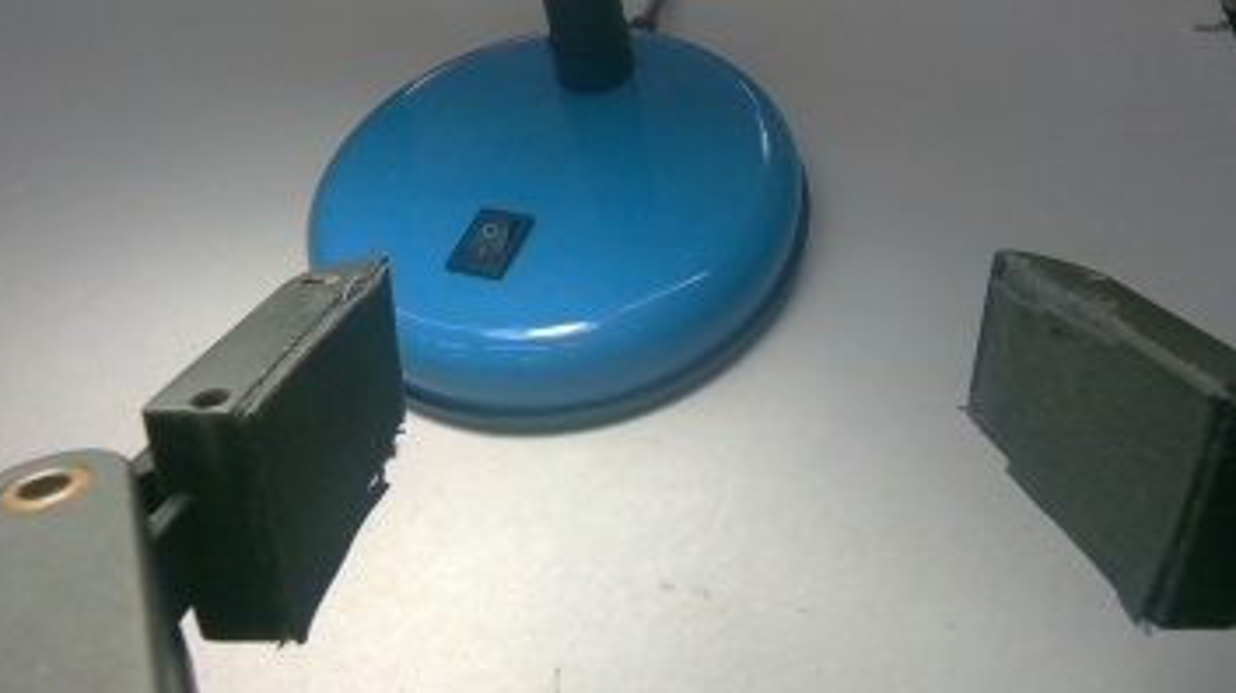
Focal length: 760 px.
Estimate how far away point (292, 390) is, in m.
0.07
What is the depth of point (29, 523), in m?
0.06
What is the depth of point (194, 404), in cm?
6.8
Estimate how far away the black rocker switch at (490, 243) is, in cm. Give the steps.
True size ≈ 1.8 cm
Opposite edges: (470, 274), (509, 215)
Size in pixels = sqrt((509 - 470)^2 + (274 - 215)^2) = 71 px
Depth = focal length * true size / size in pixels = 760 * 1.8 / 71 = 19.3 cm
